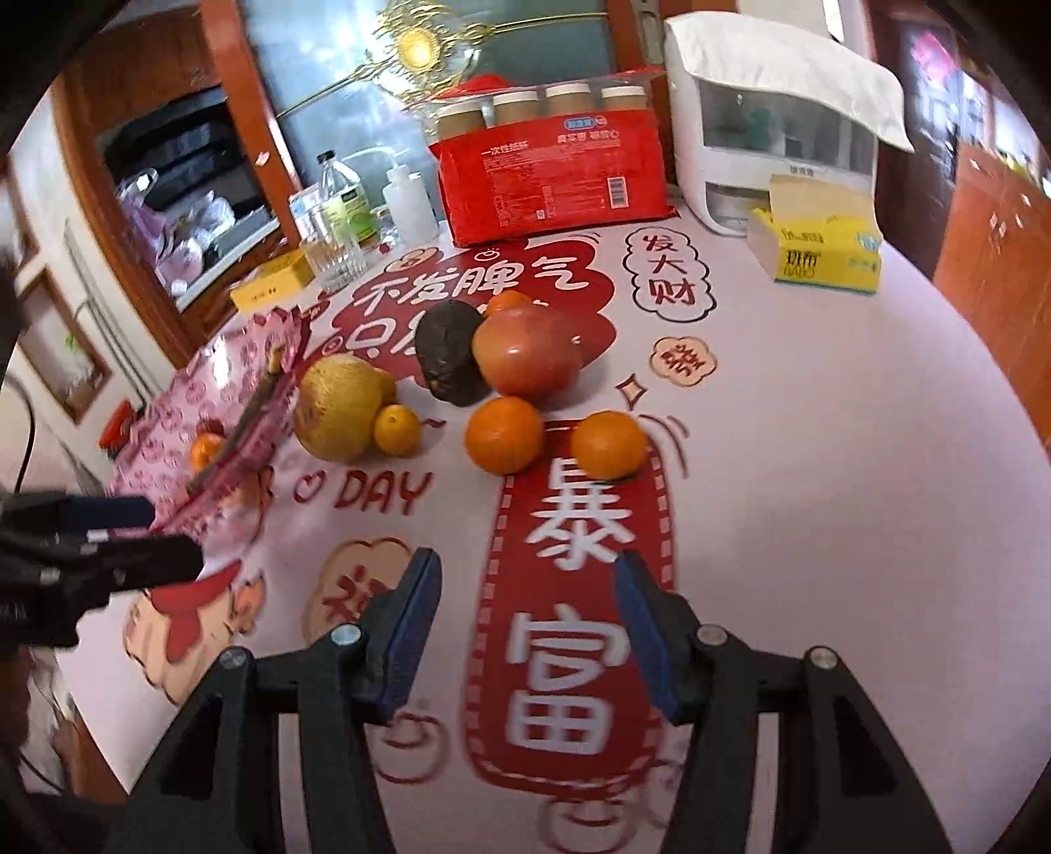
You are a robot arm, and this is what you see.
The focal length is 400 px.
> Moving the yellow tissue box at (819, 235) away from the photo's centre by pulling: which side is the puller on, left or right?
right
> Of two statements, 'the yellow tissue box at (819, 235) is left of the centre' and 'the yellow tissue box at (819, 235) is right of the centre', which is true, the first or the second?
the second
